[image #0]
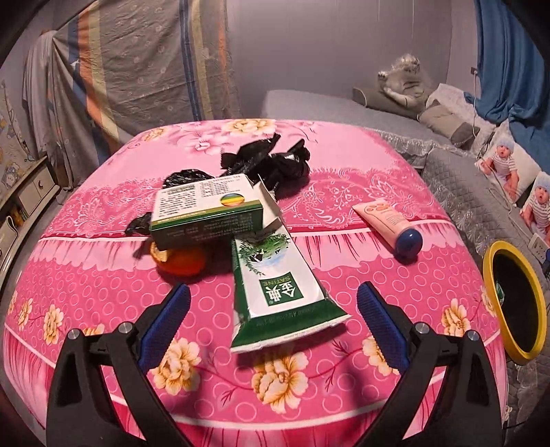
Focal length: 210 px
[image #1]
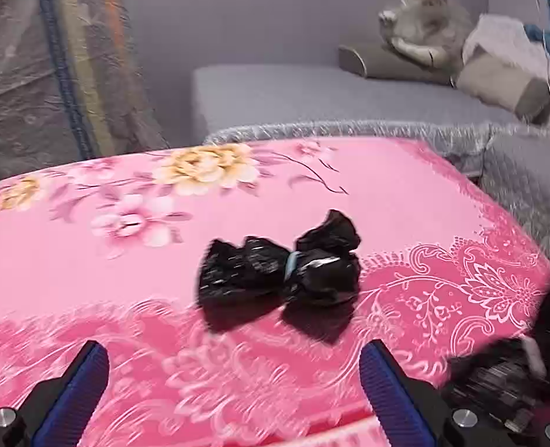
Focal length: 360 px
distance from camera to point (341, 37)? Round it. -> Approx. 175 cm
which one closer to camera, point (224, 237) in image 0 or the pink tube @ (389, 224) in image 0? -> Point (224, 237) in image 0
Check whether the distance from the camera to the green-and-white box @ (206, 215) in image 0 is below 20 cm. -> Yes
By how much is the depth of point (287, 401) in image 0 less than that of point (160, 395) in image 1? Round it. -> 9 cm
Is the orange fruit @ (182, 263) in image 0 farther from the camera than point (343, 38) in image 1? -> No
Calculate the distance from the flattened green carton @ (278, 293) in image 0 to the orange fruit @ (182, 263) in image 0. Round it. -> Approx. 9 cm
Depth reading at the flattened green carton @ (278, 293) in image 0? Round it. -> Approx. 15 cm
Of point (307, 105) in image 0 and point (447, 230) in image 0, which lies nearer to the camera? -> Point (447, 230) in image 0
